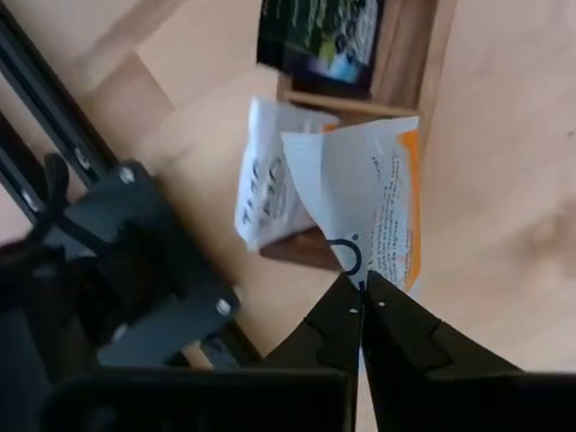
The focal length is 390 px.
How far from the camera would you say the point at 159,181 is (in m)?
0.282

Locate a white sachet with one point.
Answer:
(360, 198)

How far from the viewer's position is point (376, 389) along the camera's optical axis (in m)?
0.079

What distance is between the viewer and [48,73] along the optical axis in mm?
276

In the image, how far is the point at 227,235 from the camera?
278 mm

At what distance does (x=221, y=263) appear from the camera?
0.284 meters

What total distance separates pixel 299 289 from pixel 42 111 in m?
0.213

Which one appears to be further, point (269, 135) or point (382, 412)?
point (269, 135)

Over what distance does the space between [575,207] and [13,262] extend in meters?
0.287

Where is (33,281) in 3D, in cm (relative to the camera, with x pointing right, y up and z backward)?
(-9.9, -2.5, -15.5)

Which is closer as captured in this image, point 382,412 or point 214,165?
point 382,412

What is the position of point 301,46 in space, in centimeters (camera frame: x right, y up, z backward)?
(0.6, 7.7, -17.6)

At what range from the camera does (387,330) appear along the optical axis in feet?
0.231

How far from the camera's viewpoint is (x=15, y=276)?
6.11 inches

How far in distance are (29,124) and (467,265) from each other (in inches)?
12.83

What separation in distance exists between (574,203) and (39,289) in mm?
277

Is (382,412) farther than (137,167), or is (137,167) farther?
(137,167)

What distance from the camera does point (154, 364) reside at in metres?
0.284
